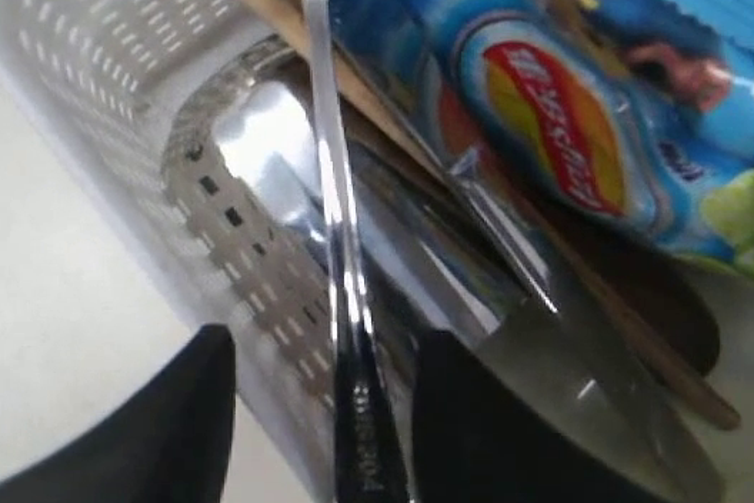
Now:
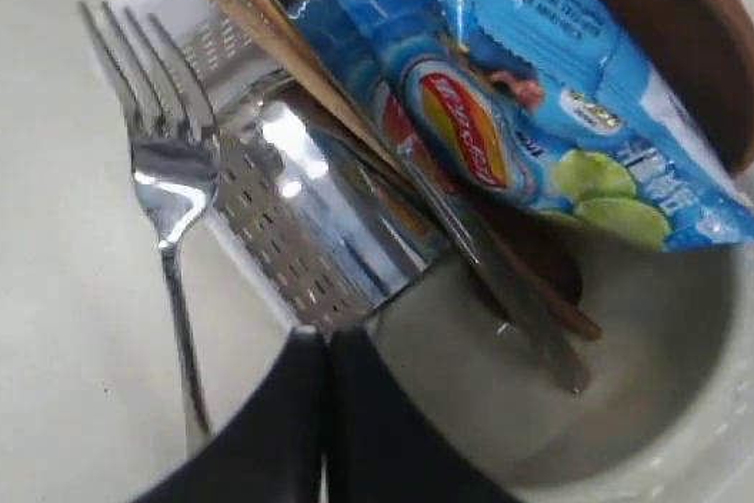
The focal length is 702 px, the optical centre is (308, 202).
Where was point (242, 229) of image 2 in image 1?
[224, 264]
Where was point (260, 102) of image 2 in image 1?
[251, 81]
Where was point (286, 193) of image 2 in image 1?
[284, 215]
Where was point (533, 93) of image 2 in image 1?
[708, 81]
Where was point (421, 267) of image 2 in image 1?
[490, 327]
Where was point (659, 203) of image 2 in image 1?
out of view
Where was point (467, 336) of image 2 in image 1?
[537, 391]
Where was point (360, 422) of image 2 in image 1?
on the gripper
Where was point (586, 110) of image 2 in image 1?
out of view
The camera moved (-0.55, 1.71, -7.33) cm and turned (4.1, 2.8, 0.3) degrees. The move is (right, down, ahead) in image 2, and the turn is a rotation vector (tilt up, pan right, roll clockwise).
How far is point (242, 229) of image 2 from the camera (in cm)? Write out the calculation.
In image 1: (224, 264)
Lens distortion: small
Corrected for the turn = (224, 264) rotated by (-4.1, -2.8, -0.3) degrees = (189, 316)
Disparity in y = 316 − 229 = 87 px
Pixels from centre = 316 − 202 = 114 px
Depth = (focal length × move down − pixels from centre × move ahead) / disparity = (702 × 1.71 − 114 × (-7.33)) / 87 = (1200.42 − (-835.62)) / 87 = 2036.04 / 87 = 23.4 cm
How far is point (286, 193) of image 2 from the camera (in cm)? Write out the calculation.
In image 1: (284, 215)
Lens distortion: small
Corrected for the turn = (284, 215) rotated by (-4.1, -2.8, -0.3) degrees = (250, 266)
Disparity in y = 266 − 193 = 73 px
Pixels from centre = 266 − 202 = 64 px
Depth = (focal length × move down − pixels from centre × move ahead) / disparity = (702 × 1.71 − 64 × (-7.33)) / 73 = (1200.42 − (-469.12)) / 73 = 1669.54 / 73 = 22.9 cm
